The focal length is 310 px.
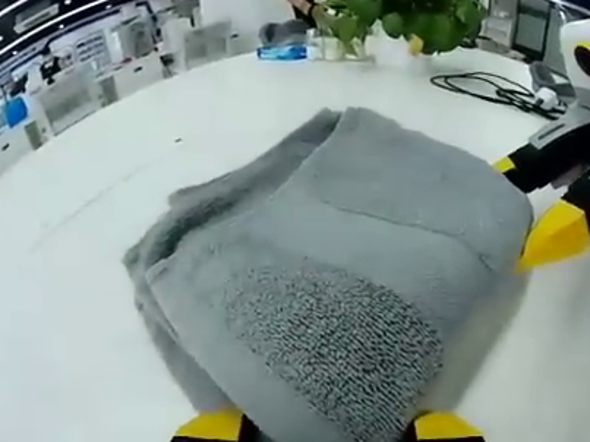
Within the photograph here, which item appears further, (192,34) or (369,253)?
(192,34)

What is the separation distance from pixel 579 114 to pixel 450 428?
0.235 m

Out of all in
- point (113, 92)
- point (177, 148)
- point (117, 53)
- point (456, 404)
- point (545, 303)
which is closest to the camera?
point (456, 404)

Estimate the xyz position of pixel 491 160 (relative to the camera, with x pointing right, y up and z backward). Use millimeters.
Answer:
(205, 73, -281)

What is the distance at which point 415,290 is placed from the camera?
10.1cm

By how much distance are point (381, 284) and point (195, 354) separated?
0.070 metres

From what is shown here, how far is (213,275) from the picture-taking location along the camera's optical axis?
0.419ft

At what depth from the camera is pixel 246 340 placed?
0.316 ft

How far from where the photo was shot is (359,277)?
0.107 m

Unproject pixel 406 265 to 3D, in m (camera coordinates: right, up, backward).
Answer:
(0.042, -0.016, -0.111)

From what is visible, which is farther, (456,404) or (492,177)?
(492,177)

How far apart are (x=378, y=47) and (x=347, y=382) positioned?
2.497ft

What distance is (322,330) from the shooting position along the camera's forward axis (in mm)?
92

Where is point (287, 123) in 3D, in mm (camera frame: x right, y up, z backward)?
(-12, 121, -372)

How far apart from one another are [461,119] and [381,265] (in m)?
0.364

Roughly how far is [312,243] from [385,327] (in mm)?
53

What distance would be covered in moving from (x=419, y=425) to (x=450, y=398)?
51mm

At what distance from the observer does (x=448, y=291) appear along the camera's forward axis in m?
0.102

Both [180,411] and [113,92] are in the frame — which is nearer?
[180,411]

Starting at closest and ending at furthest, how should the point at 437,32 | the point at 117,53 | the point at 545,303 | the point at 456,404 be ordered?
the point at 456,404 < the point at 545,303 < the point at 437,32 < the point at 117,53

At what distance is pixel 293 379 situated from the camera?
0.079 m

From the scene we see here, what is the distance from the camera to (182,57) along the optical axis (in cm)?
221.4

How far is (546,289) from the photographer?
0.494 ft
